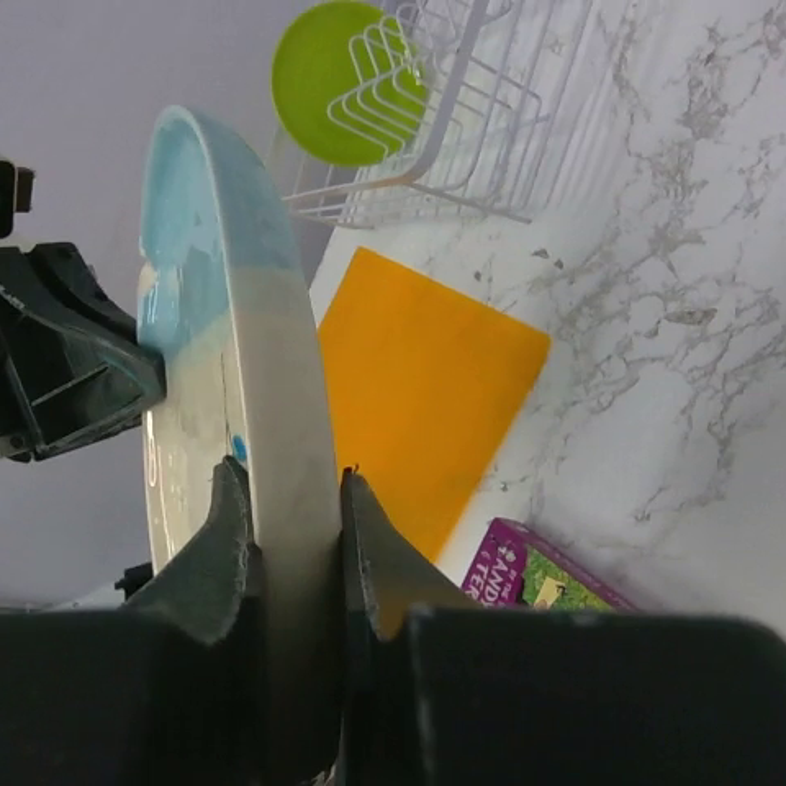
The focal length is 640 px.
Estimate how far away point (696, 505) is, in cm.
29.7
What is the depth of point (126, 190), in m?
0.689
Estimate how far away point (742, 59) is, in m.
0.335
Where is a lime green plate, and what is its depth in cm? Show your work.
Location: (315, 72)
Edges: (277, 109), (410, 61)
Span in the image = sqrt((410 - 277)^2 + (109 - 61)^2) = 141 px
True span: about 13.1 cm
Depth = focal length * true span / span in the image = 640 * 13.1 / 141 = 59.5 cm
